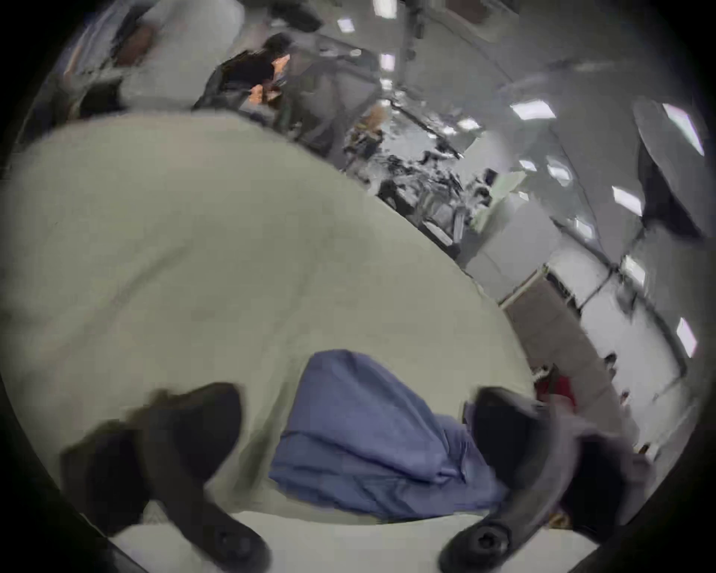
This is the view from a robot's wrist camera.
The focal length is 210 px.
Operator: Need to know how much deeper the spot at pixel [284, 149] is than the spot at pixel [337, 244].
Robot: 26.7 centimeters
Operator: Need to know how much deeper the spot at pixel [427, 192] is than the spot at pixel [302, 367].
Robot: 327.2 centimeters
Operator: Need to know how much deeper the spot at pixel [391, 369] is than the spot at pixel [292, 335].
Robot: 4.8 centimeters
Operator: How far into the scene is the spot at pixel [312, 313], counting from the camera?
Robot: 22.4 centimeters
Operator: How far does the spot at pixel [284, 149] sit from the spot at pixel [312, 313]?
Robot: 69.7 centimeters
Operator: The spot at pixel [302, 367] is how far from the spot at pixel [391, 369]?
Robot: 11.2 centimeters
